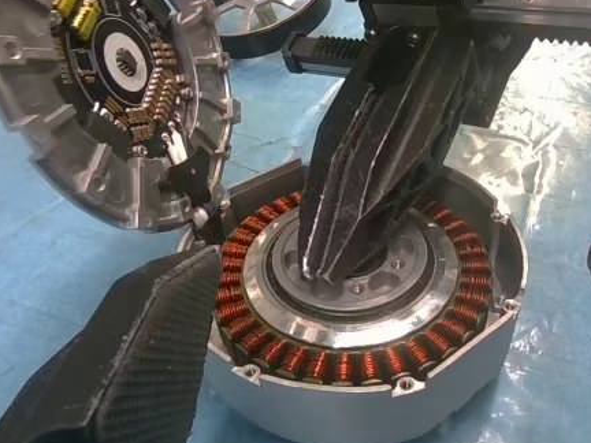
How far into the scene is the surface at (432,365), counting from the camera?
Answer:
Roughly 4.7 in.
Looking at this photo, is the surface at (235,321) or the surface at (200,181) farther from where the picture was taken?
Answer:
The surface at (200,181), I'd say.
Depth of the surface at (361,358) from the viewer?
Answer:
Looks like 4.8 in.
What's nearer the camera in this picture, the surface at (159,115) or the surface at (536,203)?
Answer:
The surface at (159,115), by the look of it.
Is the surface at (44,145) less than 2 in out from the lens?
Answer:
no
